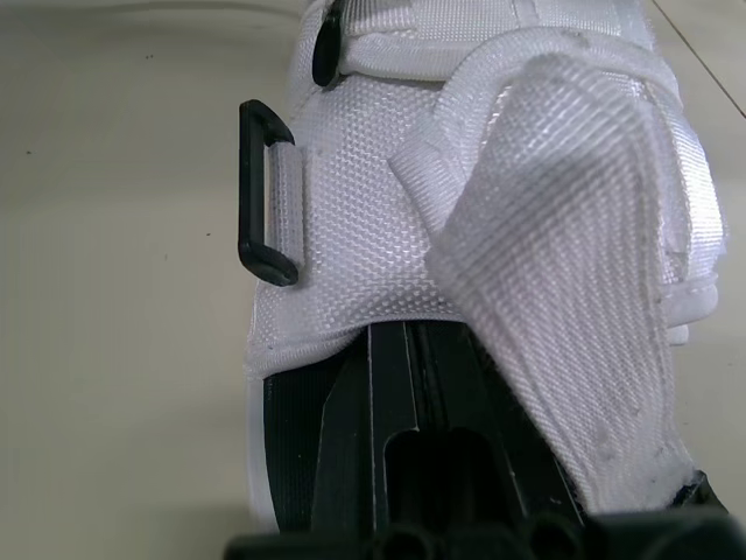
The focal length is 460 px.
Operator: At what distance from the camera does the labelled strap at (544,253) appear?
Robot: It's about 6 centimeters away.
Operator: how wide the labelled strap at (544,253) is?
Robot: 3 centimeters, roughly.
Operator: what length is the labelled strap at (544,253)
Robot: My estimate is 6 centimeters.
